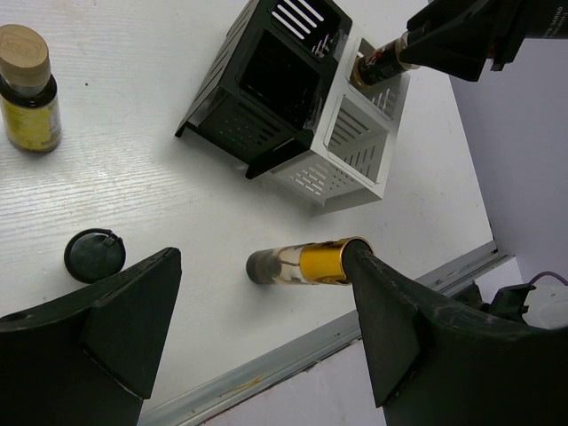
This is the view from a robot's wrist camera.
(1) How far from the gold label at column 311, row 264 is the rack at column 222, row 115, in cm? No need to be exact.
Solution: About 17cm.
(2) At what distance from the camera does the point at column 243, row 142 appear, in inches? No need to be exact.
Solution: About 16in.
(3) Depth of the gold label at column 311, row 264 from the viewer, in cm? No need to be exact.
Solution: About 33cm.
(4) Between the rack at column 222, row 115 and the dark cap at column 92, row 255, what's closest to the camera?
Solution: The dark cap.
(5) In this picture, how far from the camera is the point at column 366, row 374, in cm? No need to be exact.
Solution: About 50cm.
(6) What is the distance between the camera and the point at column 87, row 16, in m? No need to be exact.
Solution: About 0.38m.
